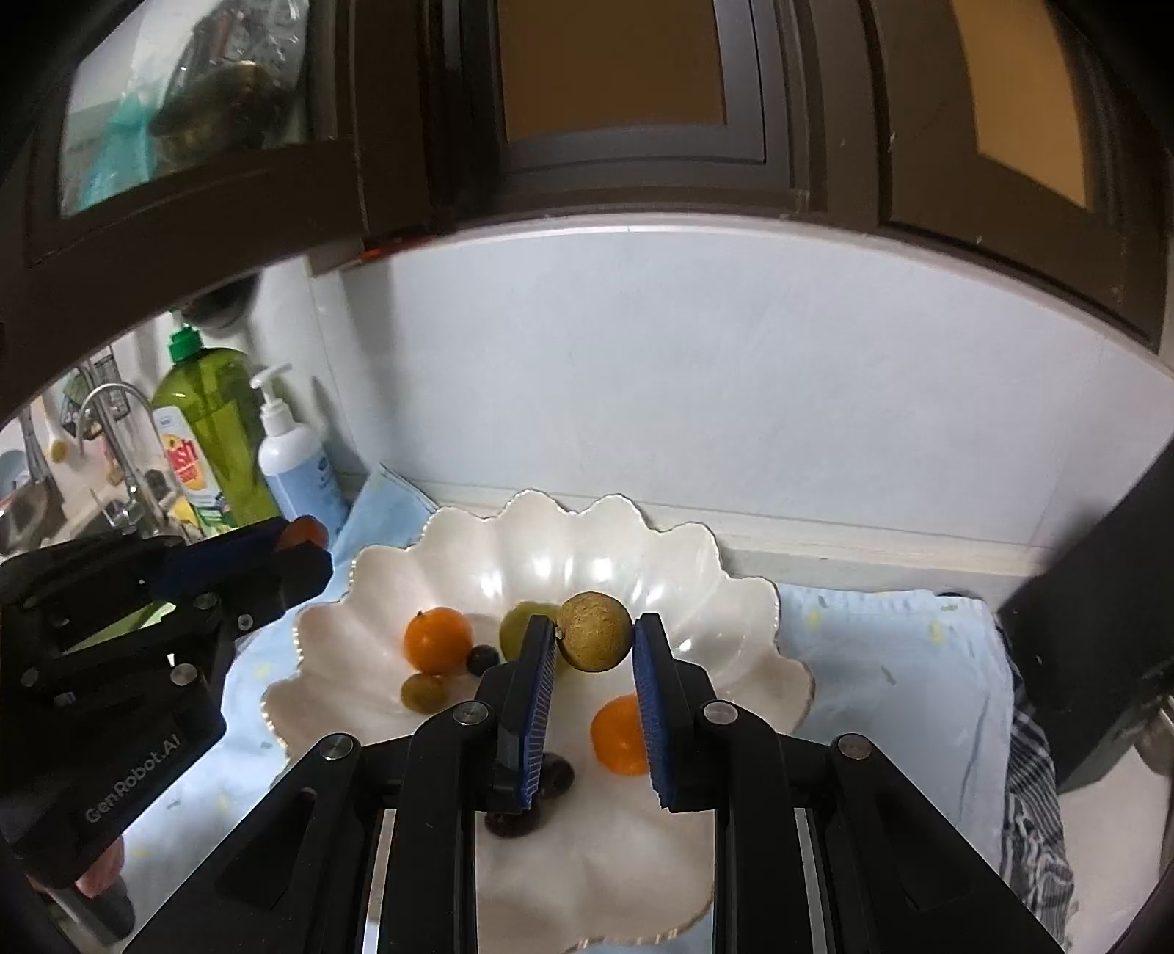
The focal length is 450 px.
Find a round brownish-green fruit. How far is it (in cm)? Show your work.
Position in the image: (593, 621)
Endpoints: (595, 592), (595, 671)
Size in pixels = 671 - 592 = 79 px
Real size: about 2.1 cm
Depth = focal length * real size / size in pixels = 450 * 2.1 / 79 = 12.0 cm
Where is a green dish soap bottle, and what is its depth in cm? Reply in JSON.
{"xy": [218, 461], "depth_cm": 28.2}
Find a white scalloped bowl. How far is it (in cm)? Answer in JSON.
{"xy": [617, 869], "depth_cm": 15.9}
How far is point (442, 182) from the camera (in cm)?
27.2
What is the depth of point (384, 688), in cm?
25.0
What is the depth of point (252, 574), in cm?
10.1
